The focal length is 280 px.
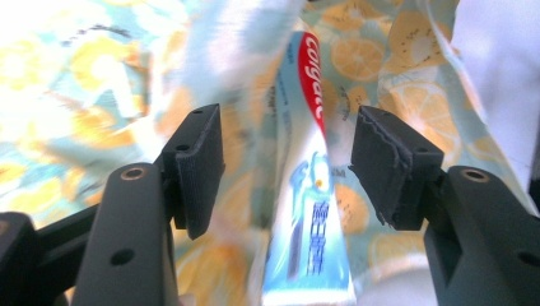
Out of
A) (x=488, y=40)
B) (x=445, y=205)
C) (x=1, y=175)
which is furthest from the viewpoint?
(x=488, y=40)

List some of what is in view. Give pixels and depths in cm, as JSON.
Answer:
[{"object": "bag", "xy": [89, 82], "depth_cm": 22.3}, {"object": "toothpaste tube", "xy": [312, 196], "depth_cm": 16.5}]

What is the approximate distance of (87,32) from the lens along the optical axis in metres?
0.233

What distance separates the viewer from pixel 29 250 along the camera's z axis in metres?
0.062

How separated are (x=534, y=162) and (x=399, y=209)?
0.208 meters

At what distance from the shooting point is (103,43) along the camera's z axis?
0.230 m

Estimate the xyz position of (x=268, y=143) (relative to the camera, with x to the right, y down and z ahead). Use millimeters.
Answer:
(-2, -7, 199)

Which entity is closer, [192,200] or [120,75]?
[192,200]

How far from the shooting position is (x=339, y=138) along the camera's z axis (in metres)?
0.206

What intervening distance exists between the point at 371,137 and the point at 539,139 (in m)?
0.215

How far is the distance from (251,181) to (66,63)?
0.606 feet

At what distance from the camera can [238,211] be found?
18.7cm

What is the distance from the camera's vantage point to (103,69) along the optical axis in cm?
22.5

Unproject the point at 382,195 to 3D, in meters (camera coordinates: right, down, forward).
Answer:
(0.038, 0.014, 0.092)

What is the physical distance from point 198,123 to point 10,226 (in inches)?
2.24

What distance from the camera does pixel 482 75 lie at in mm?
244

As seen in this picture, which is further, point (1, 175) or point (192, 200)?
point (1, 175)

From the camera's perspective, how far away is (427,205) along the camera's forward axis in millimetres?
79
